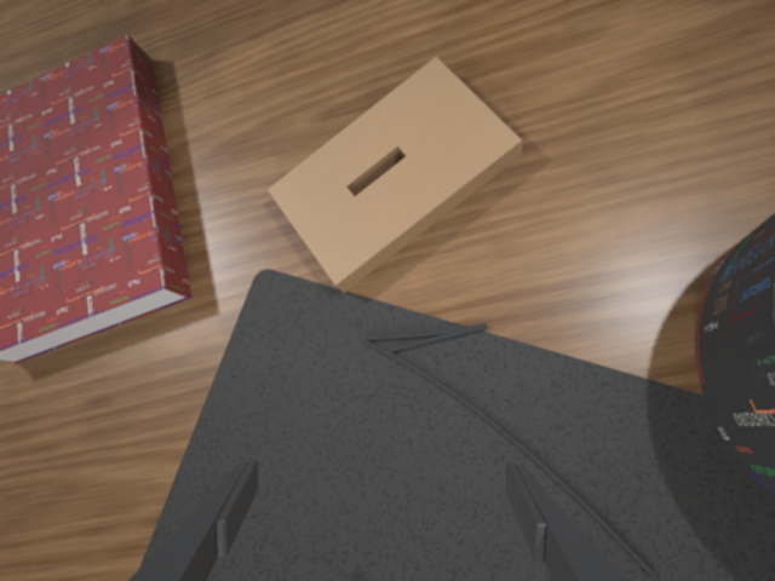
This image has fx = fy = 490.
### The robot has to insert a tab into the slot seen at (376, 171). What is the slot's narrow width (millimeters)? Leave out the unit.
10

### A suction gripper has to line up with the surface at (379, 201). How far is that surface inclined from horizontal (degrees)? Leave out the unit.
0

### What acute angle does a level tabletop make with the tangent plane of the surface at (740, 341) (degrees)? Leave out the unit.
90

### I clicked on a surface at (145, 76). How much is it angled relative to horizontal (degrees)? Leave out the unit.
90

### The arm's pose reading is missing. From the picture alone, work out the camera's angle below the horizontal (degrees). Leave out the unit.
70

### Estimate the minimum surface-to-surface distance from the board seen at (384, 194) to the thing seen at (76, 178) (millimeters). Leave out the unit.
82

